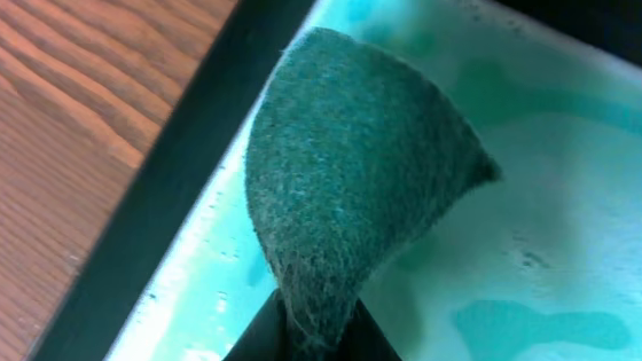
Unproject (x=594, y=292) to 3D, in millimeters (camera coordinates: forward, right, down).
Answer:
(129, 94, 39)

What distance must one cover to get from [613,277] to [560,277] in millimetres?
18

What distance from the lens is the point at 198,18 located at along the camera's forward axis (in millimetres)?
151

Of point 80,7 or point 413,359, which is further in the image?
point 80,7

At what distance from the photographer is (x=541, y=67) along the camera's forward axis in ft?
0.450

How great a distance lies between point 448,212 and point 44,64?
17.5cm

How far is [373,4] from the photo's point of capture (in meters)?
0.143

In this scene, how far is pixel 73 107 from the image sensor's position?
15.0 centimetres

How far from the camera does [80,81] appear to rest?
0.151 m

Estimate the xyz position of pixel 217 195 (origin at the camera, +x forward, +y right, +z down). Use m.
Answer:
(0.140, -0.039, 0.006)

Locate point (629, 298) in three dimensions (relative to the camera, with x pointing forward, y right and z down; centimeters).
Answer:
(12.8, 10.5, 4.0)

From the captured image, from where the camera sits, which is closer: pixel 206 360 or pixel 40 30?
pixel 206 360

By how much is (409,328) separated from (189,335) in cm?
8.0

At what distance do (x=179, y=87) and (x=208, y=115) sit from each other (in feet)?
0.058

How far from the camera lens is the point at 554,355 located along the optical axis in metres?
0.128

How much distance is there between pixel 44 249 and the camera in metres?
0.145

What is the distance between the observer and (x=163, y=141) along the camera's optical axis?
0.147 meters

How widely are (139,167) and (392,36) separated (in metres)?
0.112

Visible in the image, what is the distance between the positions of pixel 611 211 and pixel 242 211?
131 millimetres

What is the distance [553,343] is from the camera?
12.9cm

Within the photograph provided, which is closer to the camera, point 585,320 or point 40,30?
point 585,320
